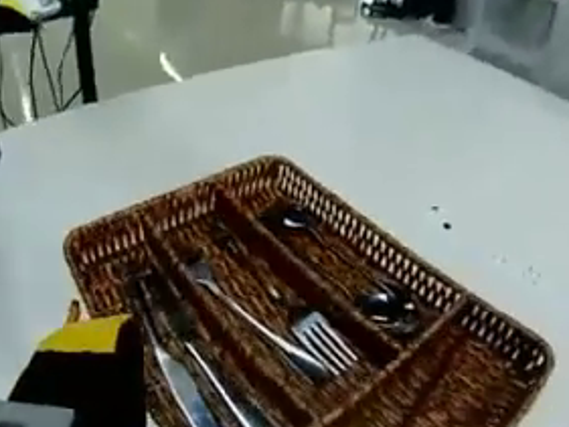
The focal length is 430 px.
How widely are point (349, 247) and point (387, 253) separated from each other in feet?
0.16

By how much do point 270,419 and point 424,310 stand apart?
166mm

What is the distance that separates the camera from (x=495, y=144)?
0.62 meters

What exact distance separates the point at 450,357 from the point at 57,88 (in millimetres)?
2800

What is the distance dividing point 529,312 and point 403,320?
14.1 cm

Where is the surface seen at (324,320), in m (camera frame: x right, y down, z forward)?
(0.031, 0.091, 0.354)

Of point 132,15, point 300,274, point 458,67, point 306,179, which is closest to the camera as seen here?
point 300,274

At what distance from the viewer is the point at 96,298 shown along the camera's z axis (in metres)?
0.36

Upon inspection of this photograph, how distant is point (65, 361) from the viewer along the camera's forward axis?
0.09m

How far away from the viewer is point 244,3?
4.03 meters

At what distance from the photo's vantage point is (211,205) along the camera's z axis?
1.475ft

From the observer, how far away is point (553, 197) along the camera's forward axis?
1.709 feet

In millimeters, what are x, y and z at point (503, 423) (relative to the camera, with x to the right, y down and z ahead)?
(151, 168, 266)

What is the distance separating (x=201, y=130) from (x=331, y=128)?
0.627 feet

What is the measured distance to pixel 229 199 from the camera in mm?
419

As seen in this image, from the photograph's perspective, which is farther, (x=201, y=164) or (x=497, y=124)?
(x=497, y=124)

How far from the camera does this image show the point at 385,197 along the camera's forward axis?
1.667ft

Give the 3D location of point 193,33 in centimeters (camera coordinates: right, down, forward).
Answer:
(-80.4, -143.6, 326.1)

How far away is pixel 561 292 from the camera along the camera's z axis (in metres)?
0.39

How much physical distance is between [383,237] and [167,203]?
0.21 m

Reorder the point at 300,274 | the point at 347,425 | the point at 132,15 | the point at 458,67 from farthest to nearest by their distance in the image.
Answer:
the point at 132,15 → the point at 458,67 → the point at 300,274 → the point at 347,425

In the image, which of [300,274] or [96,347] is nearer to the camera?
[96,347]

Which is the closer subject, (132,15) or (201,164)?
(201,164)
